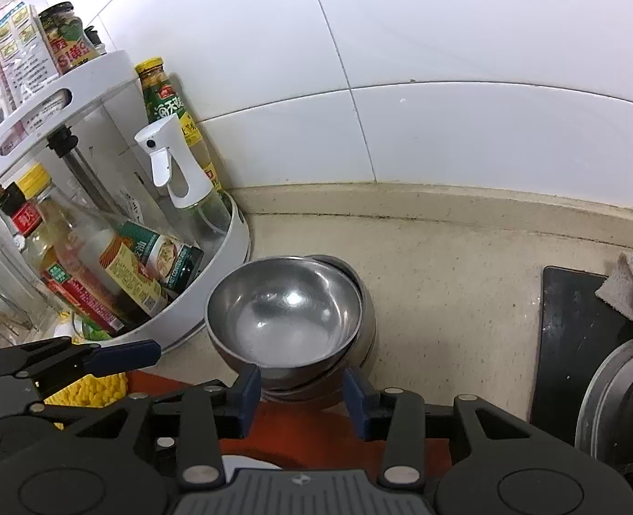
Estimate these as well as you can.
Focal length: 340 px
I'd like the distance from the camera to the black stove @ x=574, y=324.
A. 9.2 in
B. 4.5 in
A. 9.2 in
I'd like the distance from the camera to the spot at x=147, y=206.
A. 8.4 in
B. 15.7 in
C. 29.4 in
B. 15.7 in
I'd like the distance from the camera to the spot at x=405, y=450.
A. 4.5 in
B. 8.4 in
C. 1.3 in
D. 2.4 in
D. 2.4 in
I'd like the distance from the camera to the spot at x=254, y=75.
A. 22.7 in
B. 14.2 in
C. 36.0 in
B. 14.2 in
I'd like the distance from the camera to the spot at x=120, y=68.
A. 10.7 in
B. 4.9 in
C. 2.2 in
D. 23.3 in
A. 10.7 in
